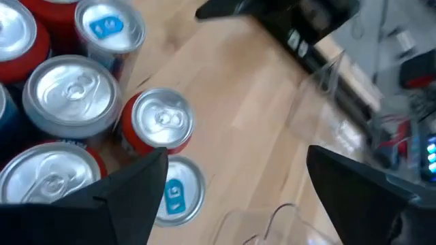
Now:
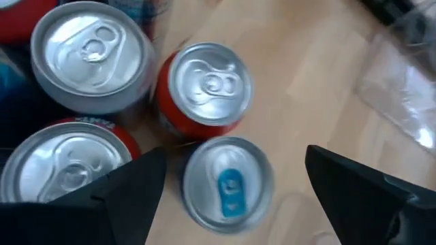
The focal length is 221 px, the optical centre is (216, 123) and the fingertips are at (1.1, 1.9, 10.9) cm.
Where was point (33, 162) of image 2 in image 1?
[19, 174]
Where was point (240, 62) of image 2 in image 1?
[186, 103]
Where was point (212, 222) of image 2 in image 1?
[159, 218]
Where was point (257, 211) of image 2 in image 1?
[194, 211]
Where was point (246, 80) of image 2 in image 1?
[190, 116]
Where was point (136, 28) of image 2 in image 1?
[109, 76]
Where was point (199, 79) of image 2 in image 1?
[155, 114]
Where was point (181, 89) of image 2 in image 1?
[140, 121]
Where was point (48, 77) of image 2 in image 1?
[39, 109]
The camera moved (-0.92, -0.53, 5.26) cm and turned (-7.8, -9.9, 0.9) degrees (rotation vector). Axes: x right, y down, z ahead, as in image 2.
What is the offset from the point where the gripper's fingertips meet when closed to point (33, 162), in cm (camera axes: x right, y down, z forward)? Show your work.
Match in image 1: (19, 174)
Lens distortion: small
Corrected for the turn = (19, 174) rotated by (7.8, 9.9, -0.9) degrees = (82, 141)
Disparity in x = 82 − 33 = 49 px
Pixels from centre = 82 − 216 = -134 px
Depth = (focal length × move right − pixels from centre × move ahead) ÷ disparity = (221 × (-0.92) − (-134) × 5.26) ÷ 49 = (-203.32 − (-704.84)) ÷ 49 = 501.52 ÷ 49 = 10.2 cm
Right of the camera ≈ -8.6 cm
Down from the camera ≈ 1.9 cm
Offset = (right, down, depth) − fingertips = (-8.6, 1.9, 10.2) − (1.1, 1.9, 10.9) = (-9.7, 0.0, -0.7) cm
Between the fingers? no
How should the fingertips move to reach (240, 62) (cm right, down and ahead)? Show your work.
Match in image 1: (186, 103)
Lens distortion: small
Corrected for the turn = (186, 103) rotated by (7.8, 9.9, -0.9) degrees = (224, 73)
Disparity in x = 224 − 240 = -16 px
Pixels from centre = 224 − 216 = 8 px
Depth = (focal length × move right − pixels from centre × move ahead) ÷ disparity = (221 × (-0.92) − 8 × 5.26) ÷ (-16) = (-203.32 − 42.08) ÷ (-16) = -245.4 ÷ (-16) = 15.3 cm
Right of the camera = (x − centre x) × depth ÷ focal length = (240 − 216) × 15.3 ÷ 221 = 1.7 cm
Down from the camera = (y − centre y) × depth ÷ focal length = (62 − 123) × 15.3 ÷ 221 = -4.2 cm
Offset = (right, down, depth) − fingertips = (1.7, -4.2, 15.3) − (1.1, 1.9, 10.9) = (0.6, -6.1, 4.4) cm
Between the fingers? no
